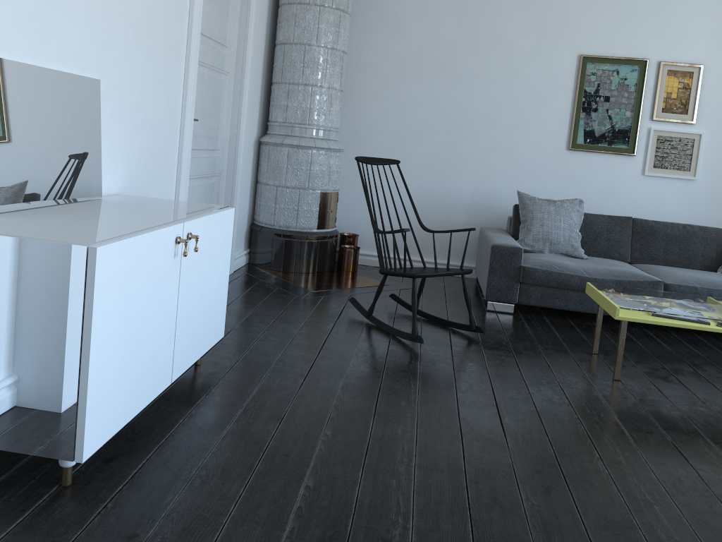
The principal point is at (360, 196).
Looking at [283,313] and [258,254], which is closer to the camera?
[283,313]

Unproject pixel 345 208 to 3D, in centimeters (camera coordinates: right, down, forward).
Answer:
(-14, 11, 562)

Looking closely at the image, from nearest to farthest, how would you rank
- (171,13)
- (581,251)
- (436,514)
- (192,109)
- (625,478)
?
(436,514) → (625,478) → (171,13) → (192,109) → (581,251)

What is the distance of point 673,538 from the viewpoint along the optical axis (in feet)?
6.12

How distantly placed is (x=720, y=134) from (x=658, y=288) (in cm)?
183

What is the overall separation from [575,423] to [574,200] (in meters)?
2.62

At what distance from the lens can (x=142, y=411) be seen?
2336 millimetres

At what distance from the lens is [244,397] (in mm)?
2551

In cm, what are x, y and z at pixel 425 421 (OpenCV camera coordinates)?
(26, 90, 250)

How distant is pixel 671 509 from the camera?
6.66 ft

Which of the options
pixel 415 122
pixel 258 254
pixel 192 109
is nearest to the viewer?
pixel 192 109

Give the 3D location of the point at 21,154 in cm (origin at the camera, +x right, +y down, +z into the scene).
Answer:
(-117, -14, 213)

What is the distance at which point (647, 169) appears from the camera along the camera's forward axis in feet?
17.3

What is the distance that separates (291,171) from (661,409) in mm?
3084

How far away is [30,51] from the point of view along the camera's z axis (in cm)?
218

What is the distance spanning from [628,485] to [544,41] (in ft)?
13.1

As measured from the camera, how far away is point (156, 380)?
7.15 ft

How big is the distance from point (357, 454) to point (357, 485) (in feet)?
0.67

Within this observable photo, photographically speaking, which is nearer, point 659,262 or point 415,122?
point 659,262

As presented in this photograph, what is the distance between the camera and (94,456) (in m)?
1.99

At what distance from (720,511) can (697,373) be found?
1.59 meters

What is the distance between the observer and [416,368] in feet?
10.2

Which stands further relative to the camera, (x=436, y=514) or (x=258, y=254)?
(x=258, y=254)
